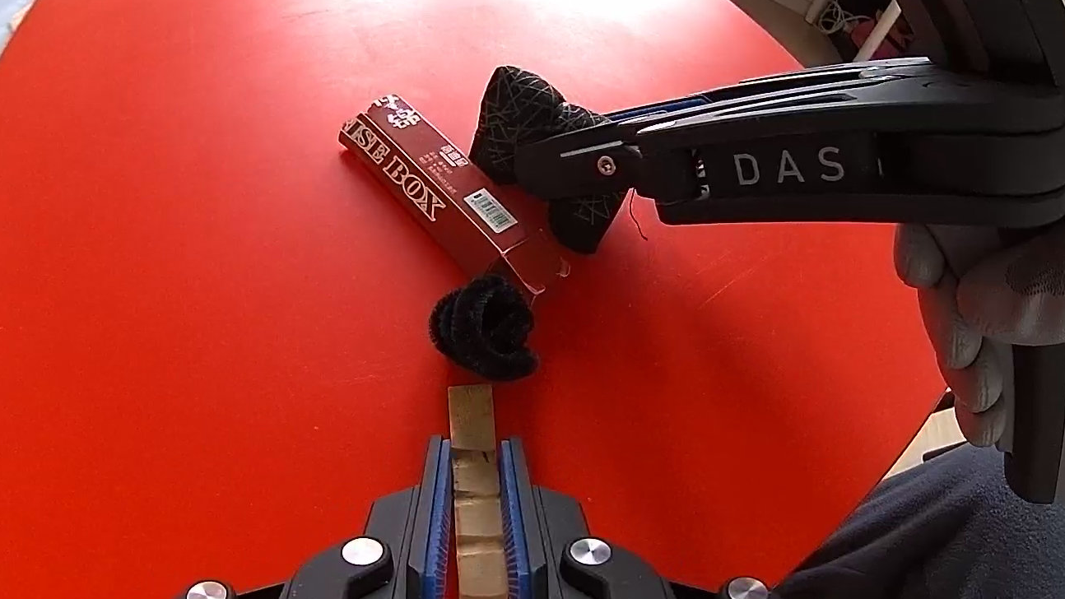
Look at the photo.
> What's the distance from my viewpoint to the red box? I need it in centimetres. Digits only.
14.6
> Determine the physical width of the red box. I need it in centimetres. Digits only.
2.5
